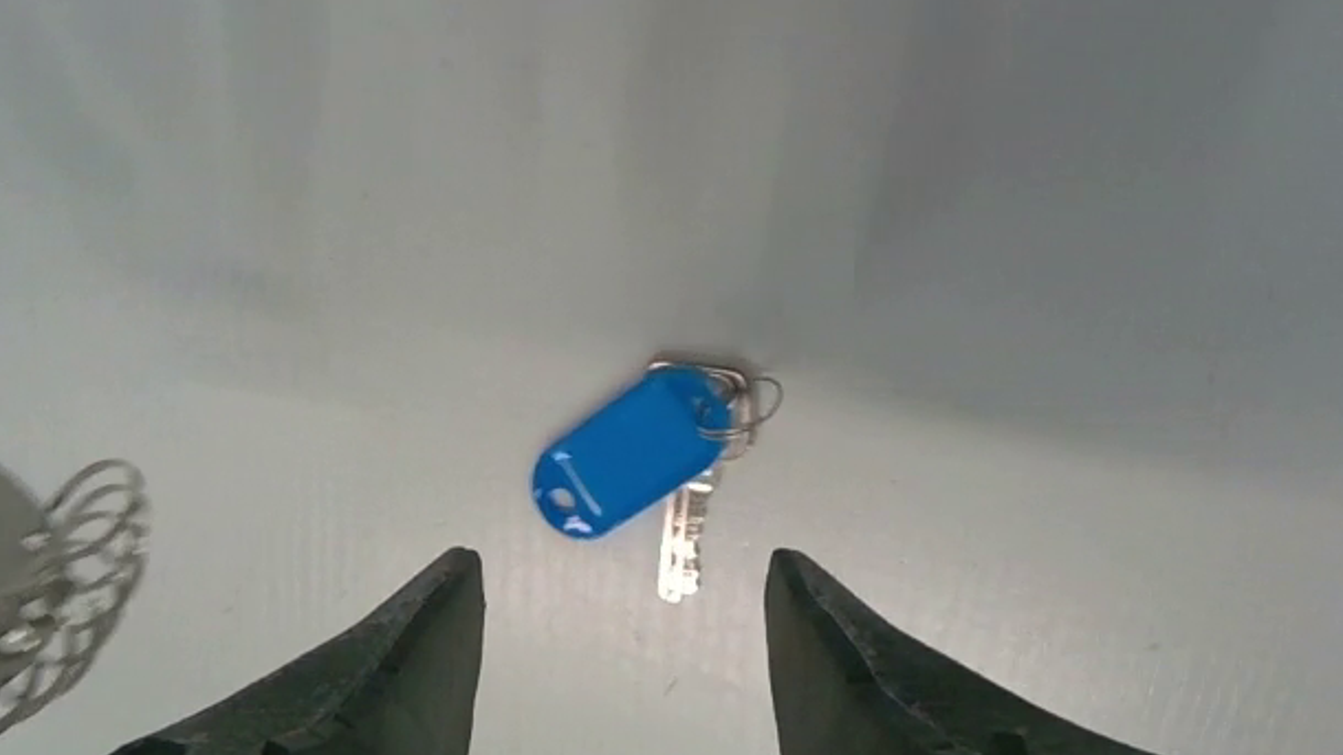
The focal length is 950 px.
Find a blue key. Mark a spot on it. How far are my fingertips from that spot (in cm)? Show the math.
Where the fingertips would meet: pixel (621, 567), depth ≈ 14.9 cm
Blue key: pixel (635, 452), depth ≈ 19.4 cm
Ahead = object depth − fingertip depth = 19.4 − 14.9 = 4.5 cm
Right of the fingertips ≈ 0.2 cm
Down from the fingertips ≈ -1.8 cm
Total distance = √(ahead² + right² + down²) = √(4.5² + 0.2² + (-1.8)²) = 4.9 cm
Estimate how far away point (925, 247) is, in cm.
17.1
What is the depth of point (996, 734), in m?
0.078
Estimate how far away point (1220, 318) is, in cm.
16.0
